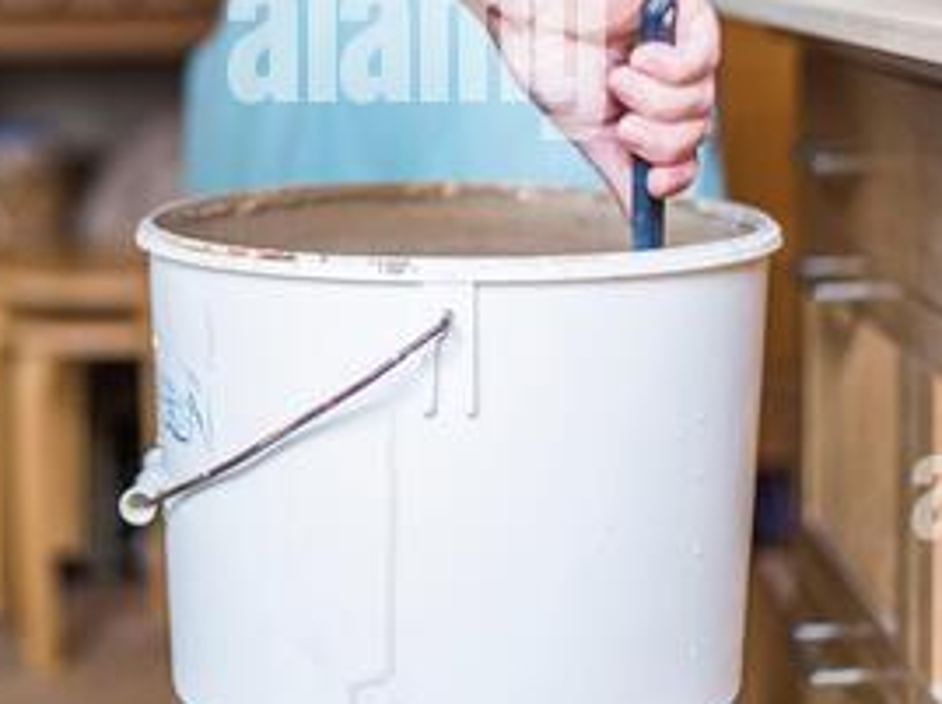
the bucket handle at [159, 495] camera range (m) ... 1.73
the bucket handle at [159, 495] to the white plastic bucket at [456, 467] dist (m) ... 0.17
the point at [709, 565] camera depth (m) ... 1.74
